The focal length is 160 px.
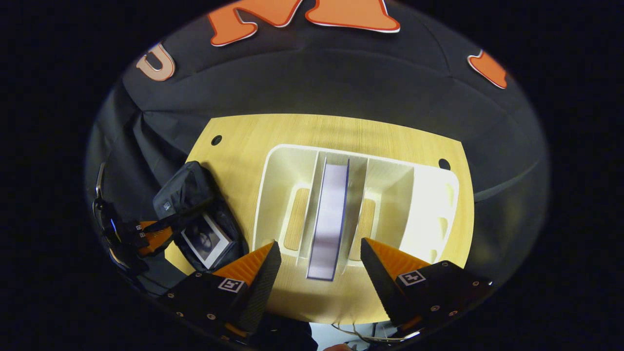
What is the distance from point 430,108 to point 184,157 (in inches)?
47.50

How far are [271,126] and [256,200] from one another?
0.928 feet

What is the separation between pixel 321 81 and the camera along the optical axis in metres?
0.31

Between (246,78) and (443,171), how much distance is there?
1.665ft

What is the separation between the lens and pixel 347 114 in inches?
17.44

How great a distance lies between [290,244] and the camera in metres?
0.35

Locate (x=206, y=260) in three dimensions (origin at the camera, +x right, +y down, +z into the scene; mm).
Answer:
(-315, 271, 324)

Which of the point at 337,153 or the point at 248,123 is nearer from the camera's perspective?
the point at 337,153

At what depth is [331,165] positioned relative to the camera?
0.17 meters

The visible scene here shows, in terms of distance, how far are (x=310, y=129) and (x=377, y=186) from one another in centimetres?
28.3

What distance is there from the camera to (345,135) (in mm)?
440

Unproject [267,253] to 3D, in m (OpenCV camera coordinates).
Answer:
(-0.039, 0.073, 0.118)

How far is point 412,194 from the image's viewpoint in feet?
0.66

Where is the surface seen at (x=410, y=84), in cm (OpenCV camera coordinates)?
(21.8, -24.1, 23.5)

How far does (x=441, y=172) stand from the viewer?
7.52 inches

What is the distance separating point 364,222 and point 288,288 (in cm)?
27.7

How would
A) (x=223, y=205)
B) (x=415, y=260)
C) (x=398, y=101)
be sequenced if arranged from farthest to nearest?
(x=223, y=205) > (x=398, y=101) > (x=415, y=260)

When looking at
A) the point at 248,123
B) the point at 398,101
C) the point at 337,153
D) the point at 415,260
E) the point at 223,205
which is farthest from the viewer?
the point at 248,123

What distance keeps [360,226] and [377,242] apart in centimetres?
22.9

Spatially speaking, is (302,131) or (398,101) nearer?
(398,101)

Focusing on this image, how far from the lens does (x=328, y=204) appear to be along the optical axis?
0.527 ft

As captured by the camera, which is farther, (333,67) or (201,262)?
(201,262)

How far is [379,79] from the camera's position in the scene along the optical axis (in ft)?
0.84
